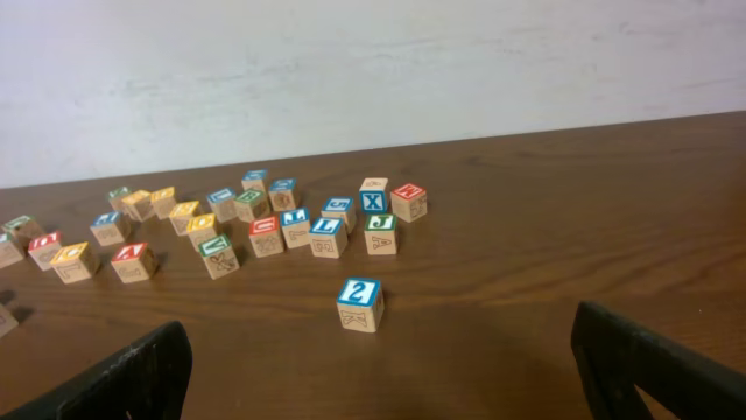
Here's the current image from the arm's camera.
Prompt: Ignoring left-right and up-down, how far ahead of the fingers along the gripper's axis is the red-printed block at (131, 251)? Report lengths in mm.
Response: Roughly 270 mm.

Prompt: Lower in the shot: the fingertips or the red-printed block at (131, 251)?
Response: In the shot, the fingertips appear lower than the red-printed block at (131, 251).

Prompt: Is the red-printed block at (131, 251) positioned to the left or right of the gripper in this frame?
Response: Confirmed: left.

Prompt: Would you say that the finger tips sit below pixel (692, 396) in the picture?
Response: No.

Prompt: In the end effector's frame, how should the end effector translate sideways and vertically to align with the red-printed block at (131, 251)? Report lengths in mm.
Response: Go 255 mm to the left and 136 mm down.

